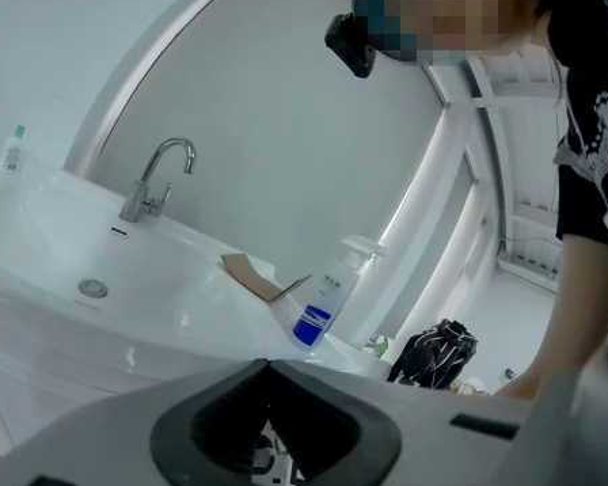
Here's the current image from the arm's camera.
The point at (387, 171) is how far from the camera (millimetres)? 1286
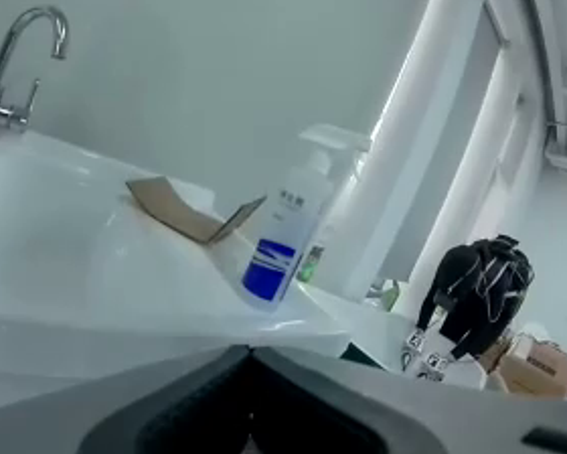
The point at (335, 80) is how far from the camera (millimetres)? 1126
